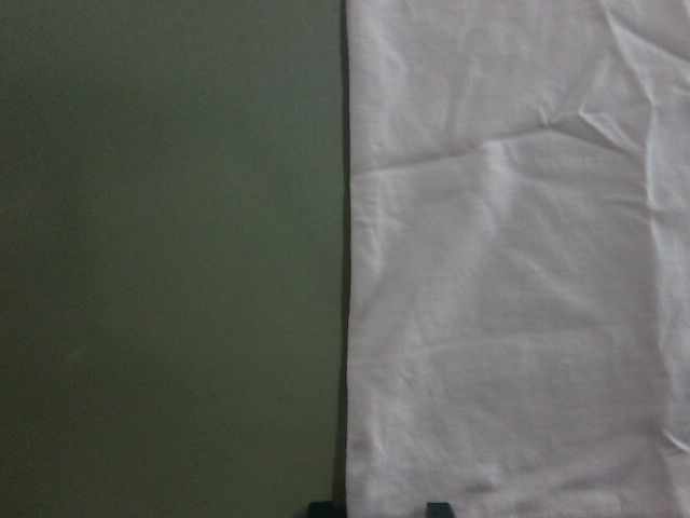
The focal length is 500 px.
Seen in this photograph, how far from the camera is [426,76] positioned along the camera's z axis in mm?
169

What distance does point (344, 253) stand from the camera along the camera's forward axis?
0.162 m

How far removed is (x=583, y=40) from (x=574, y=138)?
36mm

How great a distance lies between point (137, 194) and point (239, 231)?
0.034 metres

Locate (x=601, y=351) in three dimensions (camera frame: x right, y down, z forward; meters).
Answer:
(0.085, 0.030, 0.166)

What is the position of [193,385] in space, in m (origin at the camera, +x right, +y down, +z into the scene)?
(-0.047, 0.038, 0.154)

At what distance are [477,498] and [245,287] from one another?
3.90 inches

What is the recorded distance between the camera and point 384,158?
165 mm

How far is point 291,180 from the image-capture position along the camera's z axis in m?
0.162

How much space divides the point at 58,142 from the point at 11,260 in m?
0.039

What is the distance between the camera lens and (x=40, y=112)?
155mm

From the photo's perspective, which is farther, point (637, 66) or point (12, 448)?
point (637, 66)

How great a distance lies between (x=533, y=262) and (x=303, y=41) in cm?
10.5

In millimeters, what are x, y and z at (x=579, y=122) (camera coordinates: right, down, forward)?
(80, -48, 172)

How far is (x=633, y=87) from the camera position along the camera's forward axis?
17.5cm

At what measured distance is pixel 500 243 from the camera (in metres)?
0.166

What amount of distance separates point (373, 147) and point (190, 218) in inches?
2.48

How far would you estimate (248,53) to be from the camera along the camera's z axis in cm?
16.3

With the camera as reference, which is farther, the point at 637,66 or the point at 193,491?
the point at 637,66

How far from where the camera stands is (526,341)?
164mm
